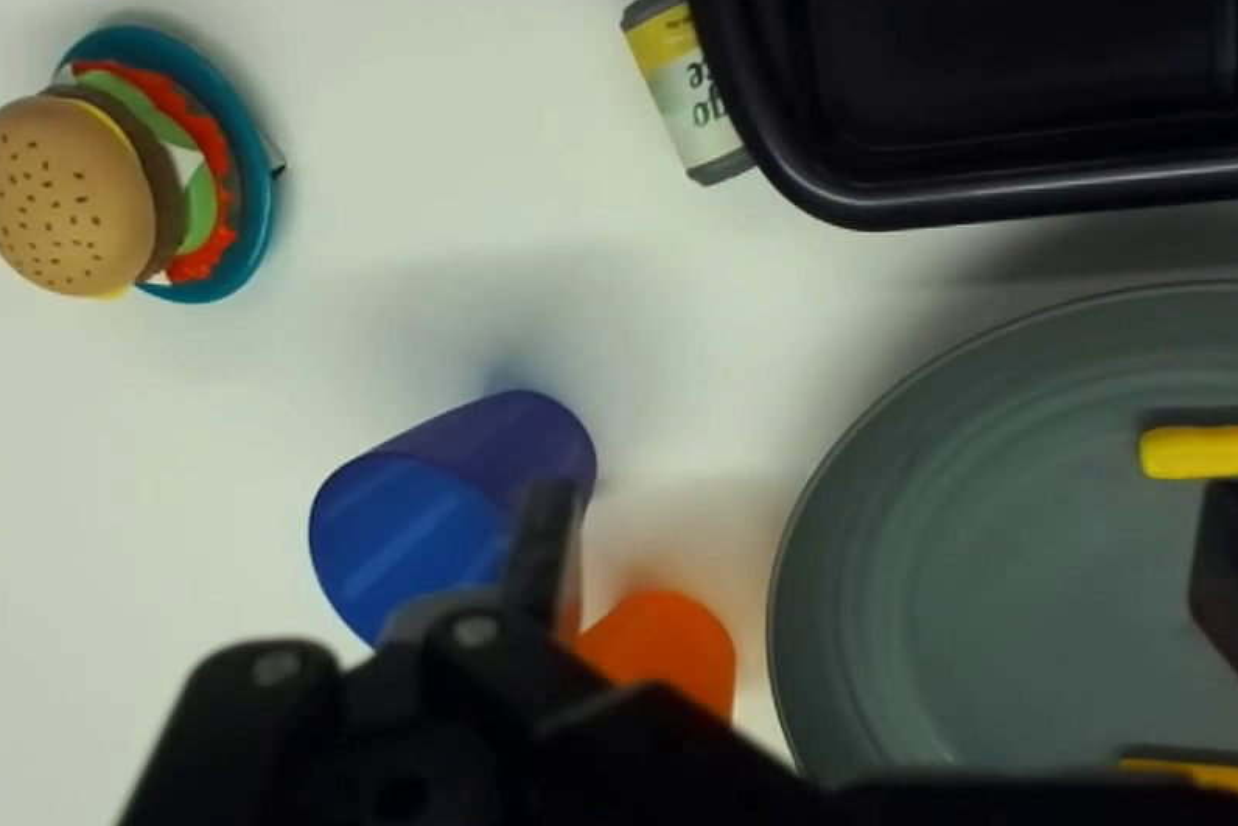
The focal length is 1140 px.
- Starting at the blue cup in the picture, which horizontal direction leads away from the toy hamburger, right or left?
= right
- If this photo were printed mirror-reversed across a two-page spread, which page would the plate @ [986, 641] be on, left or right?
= left
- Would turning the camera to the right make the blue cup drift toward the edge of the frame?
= yes
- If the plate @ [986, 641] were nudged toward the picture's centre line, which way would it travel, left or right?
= left
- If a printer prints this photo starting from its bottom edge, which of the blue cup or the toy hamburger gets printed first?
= the blue cup
